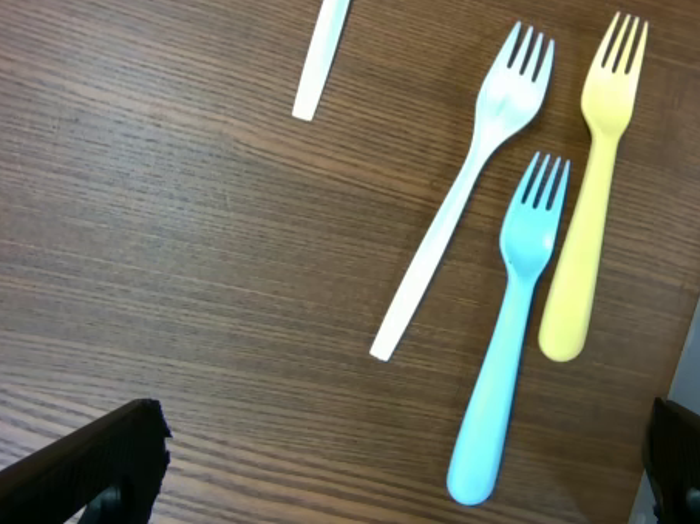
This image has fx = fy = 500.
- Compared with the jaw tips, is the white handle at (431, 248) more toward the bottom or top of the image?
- Top
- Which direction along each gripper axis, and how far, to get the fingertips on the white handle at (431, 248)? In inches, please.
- Right: 0.5 inches / down: 1.1 inches / forward: 5.2 inches
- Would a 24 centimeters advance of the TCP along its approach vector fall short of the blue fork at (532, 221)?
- No
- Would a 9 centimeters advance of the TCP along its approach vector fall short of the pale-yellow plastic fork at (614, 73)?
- Yes
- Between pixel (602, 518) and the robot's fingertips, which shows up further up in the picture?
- The robot's fingertips
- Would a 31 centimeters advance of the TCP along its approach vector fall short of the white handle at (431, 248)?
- No
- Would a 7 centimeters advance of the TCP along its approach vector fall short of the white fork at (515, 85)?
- Yes
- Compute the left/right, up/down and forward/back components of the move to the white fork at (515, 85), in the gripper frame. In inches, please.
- Right: 1.9 inches / up: 1.5 inches / forward: 6.2 inches
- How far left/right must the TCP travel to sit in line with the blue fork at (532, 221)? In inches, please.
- Right: 2.3 inches
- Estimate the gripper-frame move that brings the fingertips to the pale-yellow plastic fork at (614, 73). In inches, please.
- Right: 3.8 inches / up: 1.7 inches / forward: 6.9 inches
